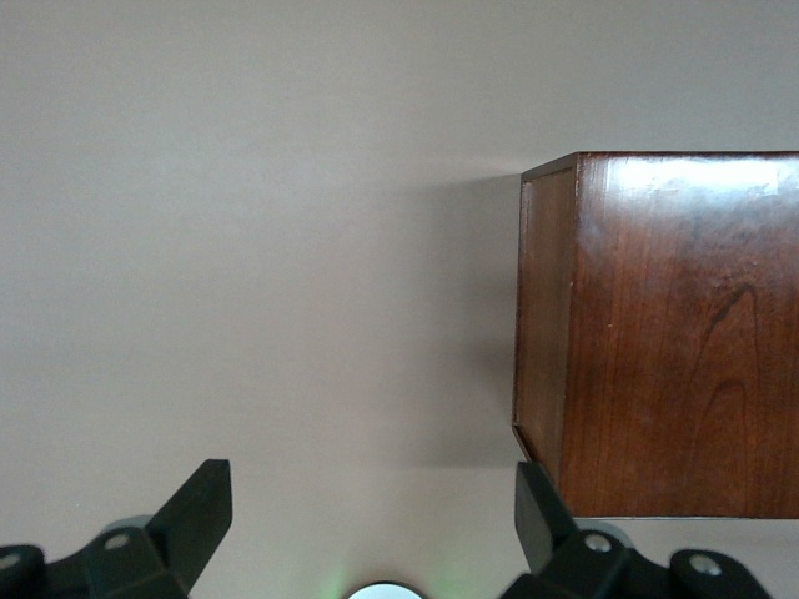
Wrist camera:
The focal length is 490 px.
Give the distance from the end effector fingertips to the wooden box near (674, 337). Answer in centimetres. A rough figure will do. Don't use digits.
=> Thirty-seven centimetres
